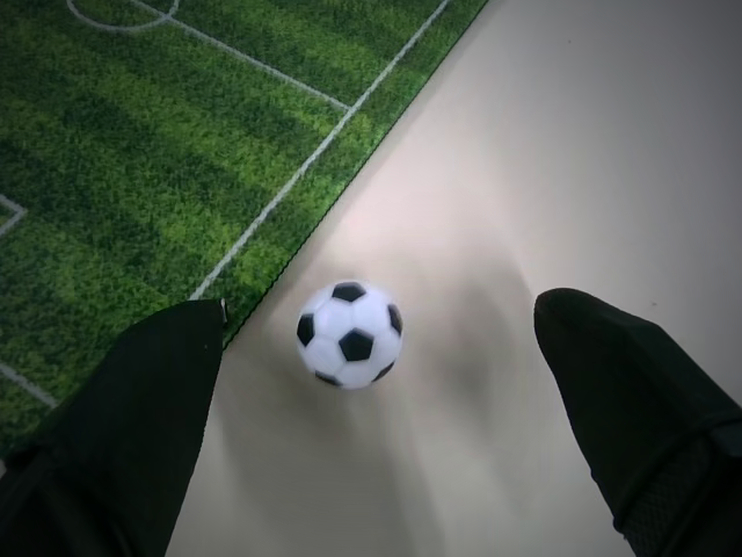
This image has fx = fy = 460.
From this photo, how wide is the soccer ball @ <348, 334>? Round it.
0.02 m
